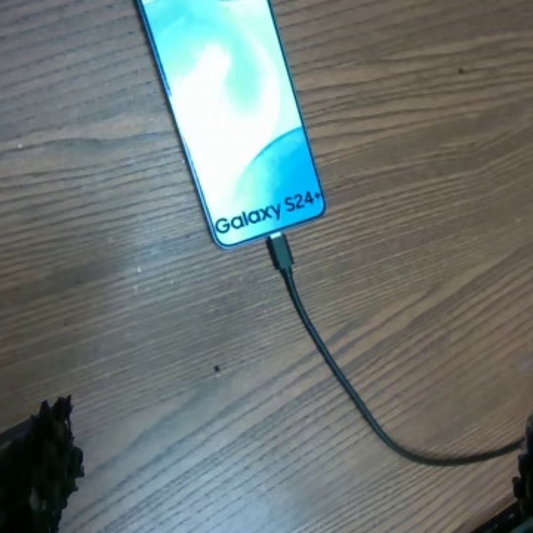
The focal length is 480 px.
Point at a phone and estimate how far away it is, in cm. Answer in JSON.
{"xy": [213, 36], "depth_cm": 27.2}
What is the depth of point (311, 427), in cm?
32.4
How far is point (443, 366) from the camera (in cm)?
36.2
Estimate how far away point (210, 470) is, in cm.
30.0
